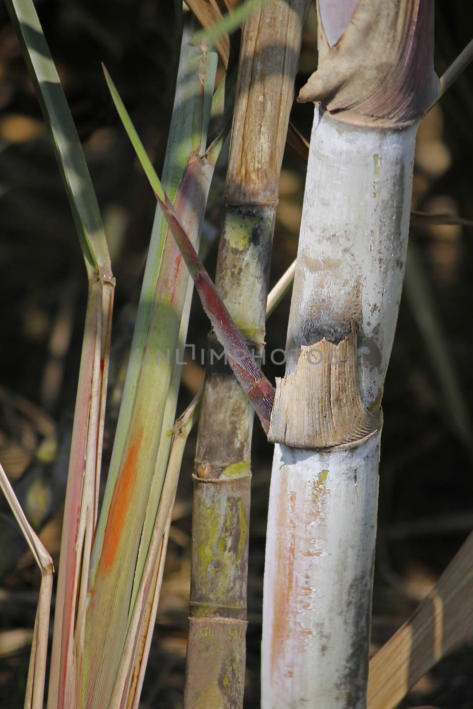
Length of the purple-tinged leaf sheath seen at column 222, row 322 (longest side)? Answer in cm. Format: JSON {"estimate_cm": 8.2}
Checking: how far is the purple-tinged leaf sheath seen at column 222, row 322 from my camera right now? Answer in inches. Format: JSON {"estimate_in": 10.9}
